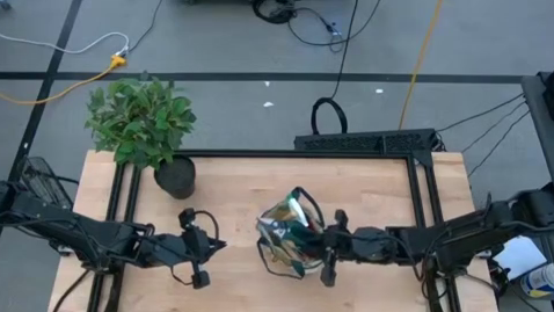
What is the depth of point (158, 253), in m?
0.702
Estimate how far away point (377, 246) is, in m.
0.732
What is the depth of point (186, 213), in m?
0.842
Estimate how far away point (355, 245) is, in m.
0.823
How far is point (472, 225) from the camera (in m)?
0.710
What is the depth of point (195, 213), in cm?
84.7
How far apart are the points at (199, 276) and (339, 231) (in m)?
0.318
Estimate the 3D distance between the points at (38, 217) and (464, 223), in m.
0.815
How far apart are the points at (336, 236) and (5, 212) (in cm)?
64.6
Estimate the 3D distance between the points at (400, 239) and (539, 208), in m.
0.255
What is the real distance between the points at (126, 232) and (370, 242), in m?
0.490
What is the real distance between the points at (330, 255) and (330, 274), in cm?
4.8
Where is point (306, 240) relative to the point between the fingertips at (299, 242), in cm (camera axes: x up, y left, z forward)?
0.7, -1.6, -1.1
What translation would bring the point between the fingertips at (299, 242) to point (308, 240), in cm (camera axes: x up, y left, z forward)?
0.7, -2.1, -1.3
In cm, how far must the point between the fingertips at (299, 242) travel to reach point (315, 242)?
3.9
